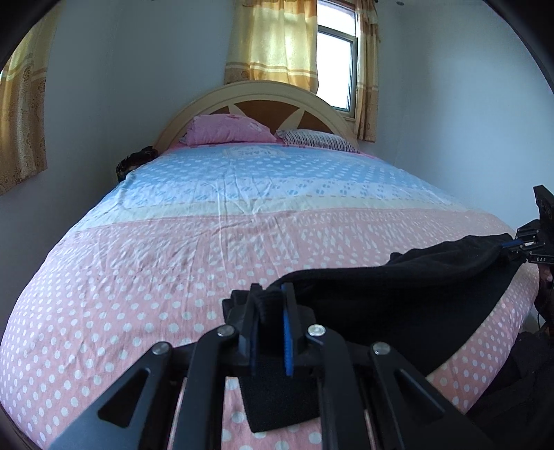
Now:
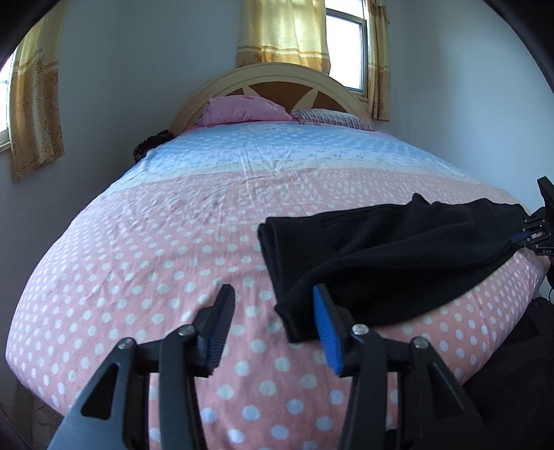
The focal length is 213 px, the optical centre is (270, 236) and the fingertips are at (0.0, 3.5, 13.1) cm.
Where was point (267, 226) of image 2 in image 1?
[230, 303]
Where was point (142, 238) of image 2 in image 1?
[111, 304]
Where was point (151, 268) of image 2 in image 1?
[121, 345]
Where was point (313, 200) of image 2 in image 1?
[289, 260]
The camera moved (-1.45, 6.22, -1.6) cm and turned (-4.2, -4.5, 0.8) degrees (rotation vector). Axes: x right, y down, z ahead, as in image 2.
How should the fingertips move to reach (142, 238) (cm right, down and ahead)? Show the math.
In image 1: (111, 304)
Lens distortion: too large to triangulate
Estimated depth ≈ 21.3 cm
Right of the camera ≈ -14.8 cm
Down from the camera ≈ 0.2 cm
Offset = (right, down, depth) - fingertips = (-14.8, 0.2, 21.3) - (0.0, 3.5, 13.1) = (-14.8, -3.3, 8.2) cm
Would closing now pinch that exact spot? no
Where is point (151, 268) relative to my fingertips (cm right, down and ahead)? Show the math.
In image 1: (121, 345)
Lens distortion: too large to triangulate
Estimated depth ≈ 17.5 cm
Right of the camera ≈ -11.1 cm
Down from the camera ≈ 3.0 cm
Offset = (right, down, depth) - fingertips = (-11.1, 3.0, 17.5) - (0.0, 3.5, 13.1) = (-11.1, -0.5, 4.4) cm
Would closing now pinch that exact spot? no
